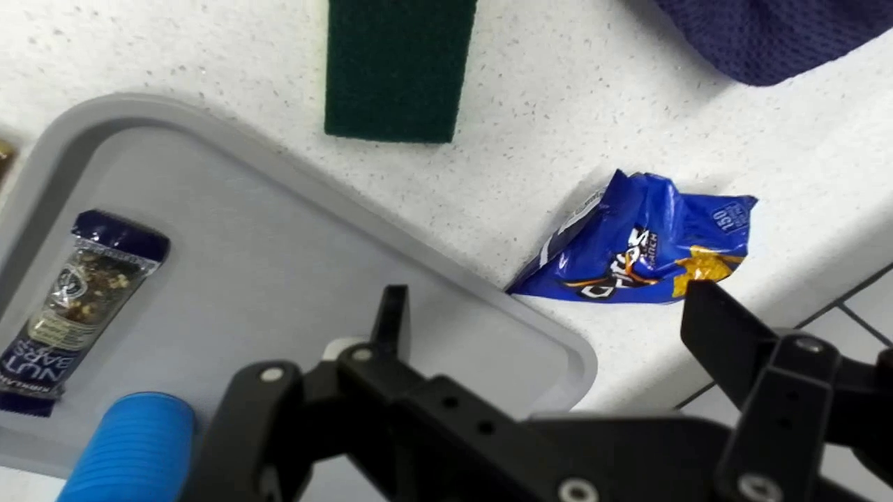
The breadth of the blue chip bag is about 11 cm.
The blue chip bag has a depth from the camera of 32 cm.
